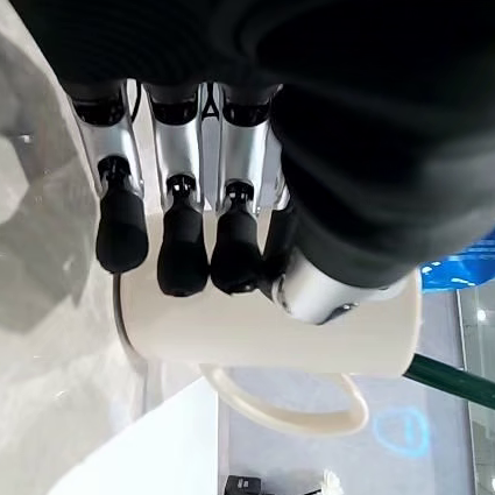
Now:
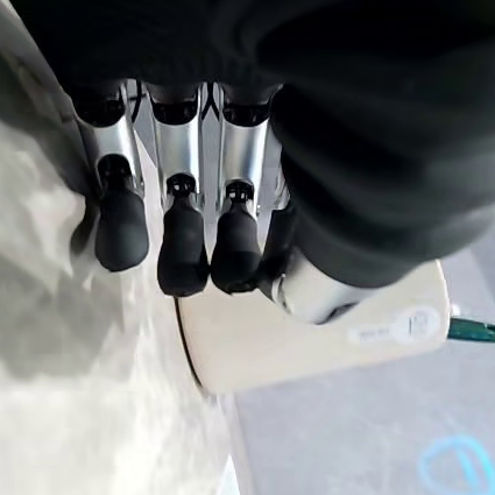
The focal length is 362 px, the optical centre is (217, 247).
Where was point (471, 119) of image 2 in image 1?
on the gripper
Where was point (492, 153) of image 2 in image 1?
on the gripper
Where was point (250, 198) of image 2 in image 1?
on the gripper
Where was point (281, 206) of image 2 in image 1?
on the gripper
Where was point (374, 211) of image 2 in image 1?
on the gripper
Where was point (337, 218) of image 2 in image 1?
on the gripper
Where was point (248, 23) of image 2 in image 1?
on the gripper
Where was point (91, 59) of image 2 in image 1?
on the gripper
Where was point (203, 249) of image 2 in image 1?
on the gripper
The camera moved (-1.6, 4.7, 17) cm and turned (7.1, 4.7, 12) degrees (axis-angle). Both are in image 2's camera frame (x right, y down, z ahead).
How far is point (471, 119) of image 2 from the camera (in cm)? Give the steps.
Same point in image 1: it moves with the camera, so can't triangulate
Depth ≈ 4.4 cm
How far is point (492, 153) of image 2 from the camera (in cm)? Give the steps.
Same point in image 1: it moves with the camera, so can't triangulate
Depth ≈ 4.8 cm
